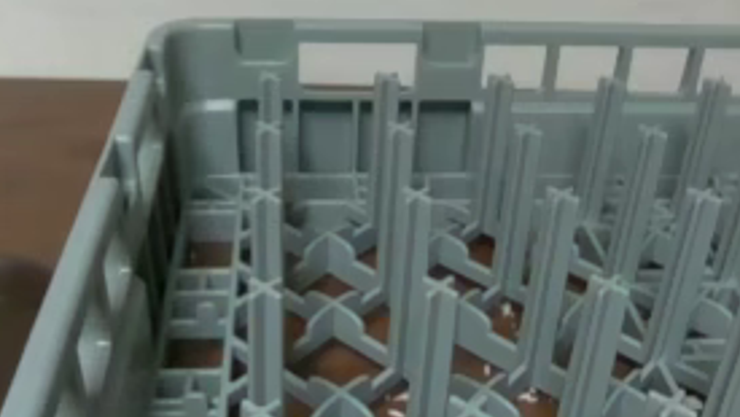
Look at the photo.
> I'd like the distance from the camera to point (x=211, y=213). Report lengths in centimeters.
I'd estimate 43.3 cm.
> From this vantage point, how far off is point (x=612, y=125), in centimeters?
Roughly 42.5 cm.
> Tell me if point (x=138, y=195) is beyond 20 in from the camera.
no
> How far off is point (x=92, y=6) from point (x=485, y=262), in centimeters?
I get 32.4 cm.
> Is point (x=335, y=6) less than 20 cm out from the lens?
no
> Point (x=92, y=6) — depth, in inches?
Point (x=92, y=6) sits about 22.8 in away.
